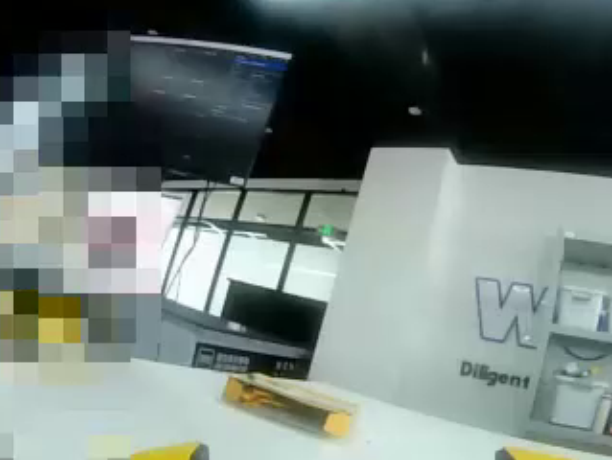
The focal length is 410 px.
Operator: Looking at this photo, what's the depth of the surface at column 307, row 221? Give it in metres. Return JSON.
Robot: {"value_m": 4.53}
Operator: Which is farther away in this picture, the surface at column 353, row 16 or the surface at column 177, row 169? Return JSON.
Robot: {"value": "surface at column 353, row 16"}
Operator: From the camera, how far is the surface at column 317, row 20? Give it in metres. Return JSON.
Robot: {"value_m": 2.38}
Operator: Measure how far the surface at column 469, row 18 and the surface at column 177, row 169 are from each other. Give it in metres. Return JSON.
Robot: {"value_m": 1.97}
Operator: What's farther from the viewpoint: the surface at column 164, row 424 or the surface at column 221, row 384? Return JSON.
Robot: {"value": "surface at column 221, row 384"}
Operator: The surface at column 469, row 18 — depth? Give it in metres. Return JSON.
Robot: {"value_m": 1.98}
